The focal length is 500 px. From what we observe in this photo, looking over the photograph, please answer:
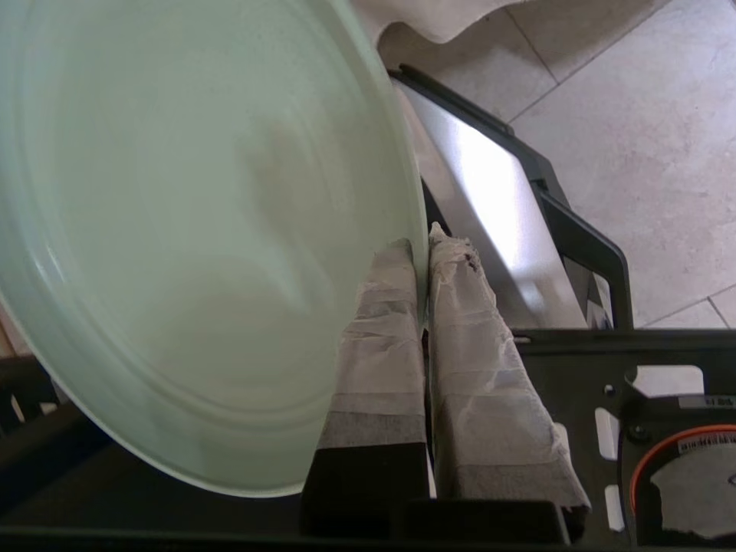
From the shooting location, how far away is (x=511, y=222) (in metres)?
0.466

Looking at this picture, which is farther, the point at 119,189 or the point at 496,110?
the point at 496,110

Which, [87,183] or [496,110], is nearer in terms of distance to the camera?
[87,183]

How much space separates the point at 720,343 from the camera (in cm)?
22.8

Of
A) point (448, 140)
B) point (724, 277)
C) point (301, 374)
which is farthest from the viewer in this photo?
point (724, 277)

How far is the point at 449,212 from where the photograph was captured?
479 millimetres

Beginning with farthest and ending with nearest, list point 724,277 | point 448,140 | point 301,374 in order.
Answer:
point 724,277, point 448,140, point 301,374

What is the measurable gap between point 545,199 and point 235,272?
1.127 feet

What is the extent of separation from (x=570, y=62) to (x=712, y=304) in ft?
1.212

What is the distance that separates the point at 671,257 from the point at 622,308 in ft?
0.778

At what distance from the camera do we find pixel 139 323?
223 mm

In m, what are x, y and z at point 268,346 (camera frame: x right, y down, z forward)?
(-0.043, 0.030, 0.213)

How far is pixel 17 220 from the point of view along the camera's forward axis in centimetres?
20.7

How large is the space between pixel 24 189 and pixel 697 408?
1.039 ft

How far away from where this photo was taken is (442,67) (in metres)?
0.688

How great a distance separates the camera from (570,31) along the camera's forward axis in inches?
23.60

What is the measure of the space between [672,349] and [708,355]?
15 millimetres

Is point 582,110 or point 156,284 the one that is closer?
point 156,284

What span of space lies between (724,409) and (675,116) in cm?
48.5

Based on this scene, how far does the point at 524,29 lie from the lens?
623 millimetres

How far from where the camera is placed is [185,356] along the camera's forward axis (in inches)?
8.77

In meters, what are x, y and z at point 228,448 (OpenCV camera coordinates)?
(-0.060, 0.073, 0.210)

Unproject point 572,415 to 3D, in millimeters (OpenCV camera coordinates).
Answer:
(110, 75, 262)
